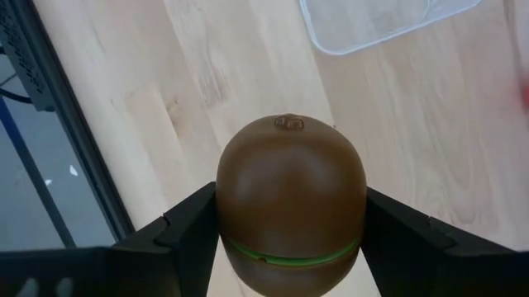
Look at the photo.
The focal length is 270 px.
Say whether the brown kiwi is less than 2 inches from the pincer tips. Yes
